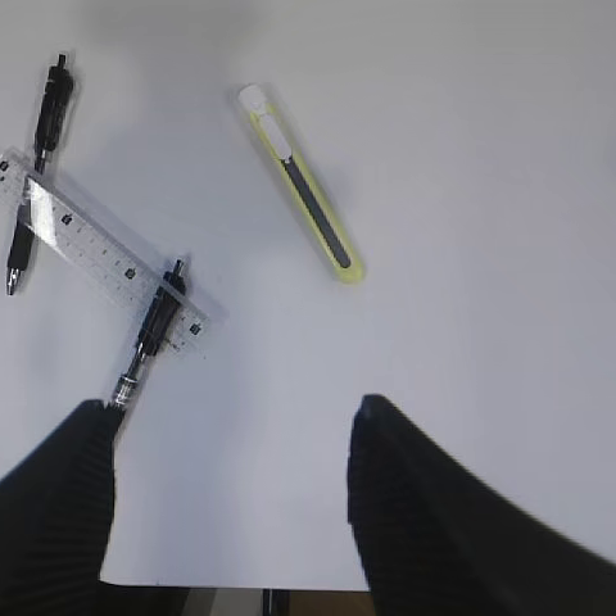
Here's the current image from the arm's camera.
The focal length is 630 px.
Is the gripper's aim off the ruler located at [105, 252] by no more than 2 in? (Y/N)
N

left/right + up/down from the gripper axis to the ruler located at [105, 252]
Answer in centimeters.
6.5 cm to the left, then 6.2 cm down

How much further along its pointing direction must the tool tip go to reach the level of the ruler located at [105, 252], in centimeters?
24.4 cm

